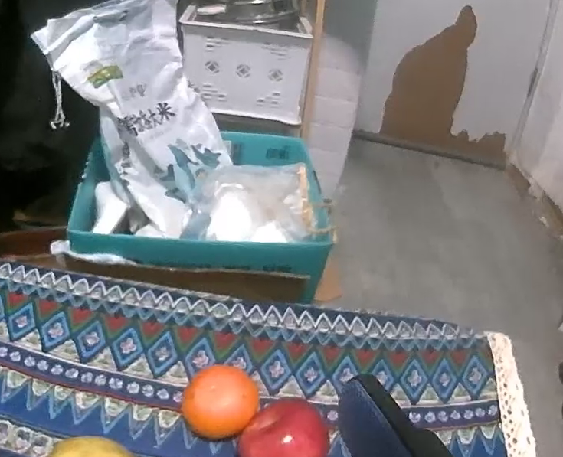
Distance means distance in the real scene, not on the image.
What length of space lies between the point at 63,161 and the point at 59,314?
34.0cm

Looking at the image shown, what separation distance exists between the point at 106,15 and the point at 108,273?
1.154 feet

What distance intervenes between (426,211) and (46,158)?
1112mm

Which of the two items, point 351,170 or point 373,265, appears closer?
point 373,265

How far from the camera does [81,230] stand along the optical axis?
1.922 feet

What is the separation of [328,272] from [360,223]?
0.810ft

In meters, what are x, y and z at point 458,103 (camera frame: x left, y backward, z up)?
(-0.686, -1.654, 0.455)

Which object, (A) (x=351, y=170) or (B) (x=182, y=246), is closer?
(B) (x=182, y=246)

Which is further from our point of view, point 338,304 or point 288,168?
point 338,304

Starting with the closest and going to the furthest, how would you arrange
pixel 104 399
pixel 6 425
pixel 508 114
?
pixel 6 425 → pixel 104 399 → pixel 508 114

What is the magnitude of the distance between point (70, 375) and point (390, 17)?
4.896ft

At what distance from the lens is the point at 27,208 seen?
2.967 ft

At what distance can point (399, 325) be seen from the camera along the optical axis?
48.6 cm

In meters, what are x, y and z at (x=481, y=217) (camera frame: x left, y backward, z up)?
(-0.669, -1.467, 0.042)

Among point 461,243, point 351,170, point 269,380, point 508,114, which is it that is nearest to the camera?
point 269,380

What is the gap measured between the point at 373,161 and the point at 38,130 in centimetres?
119.2

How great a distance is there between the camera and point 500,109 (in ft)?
5.454

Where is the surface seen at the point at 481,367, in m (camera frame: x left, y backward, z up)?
(-0.220, -0.456, -0.138)

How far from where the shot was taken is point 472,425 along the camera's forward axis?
0.413 m

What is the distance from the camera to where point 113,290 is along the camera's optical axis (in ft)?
1.473

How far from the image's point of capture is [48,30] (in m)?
0.501

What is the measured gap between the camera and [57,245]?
58.4 centimetres

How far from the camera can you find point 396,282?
1137 millimetres
